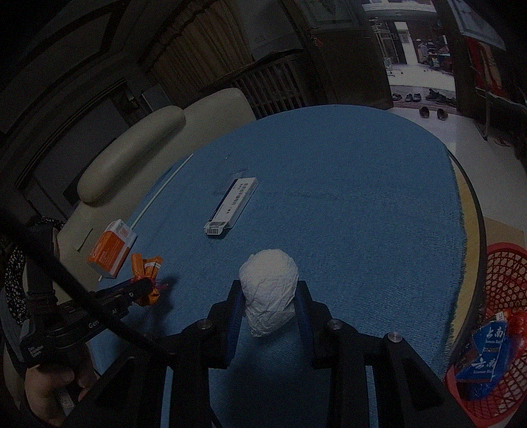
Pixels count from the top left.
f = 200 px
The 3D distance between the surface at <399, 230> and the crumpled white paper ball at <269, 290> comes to 16.1 cm.
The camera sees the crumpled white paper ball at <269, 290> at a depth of 10.1 cm.
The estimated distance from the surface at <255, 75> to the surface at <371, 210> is 219.6 cm.
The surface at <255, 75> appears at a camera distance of 168.1 cm.
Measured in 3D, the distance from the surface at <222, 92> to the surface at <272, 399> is 109.2 cm.
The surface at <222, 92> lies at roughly 81.4 cm from the camera.
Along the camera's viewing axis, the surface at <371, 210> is 21.2 cm out.
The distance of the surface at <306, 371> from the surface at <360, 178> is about 24.6 cm.
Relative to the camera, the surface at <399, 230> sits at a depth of 17.9 cm.
